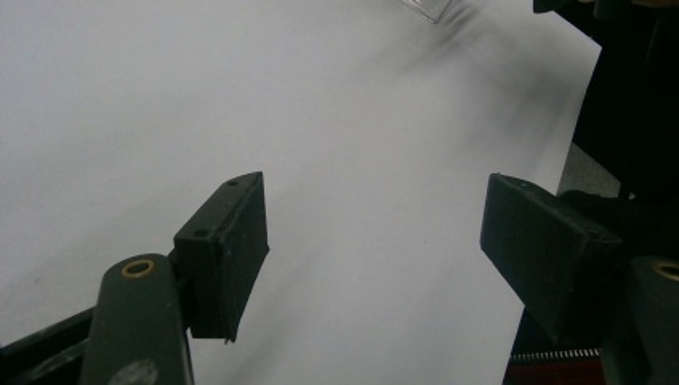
camera range to the point at (244, 100) = 8.2 inches
viewer distance to the point at (292, 159) = 7.8 inches
line length the point at (292, 159) to the point at (247, 199) = 4.5 inches
the point at (26, 263) z-depth = 5.2 inches
depth reading for the point at (578, 318) = 2.9 inches
d(the point at (244, 100), the point at (578, 318)) = 7.5 inches
Euclidean the point at (383, 146)–the point at (433, 254) = 3.0 inches
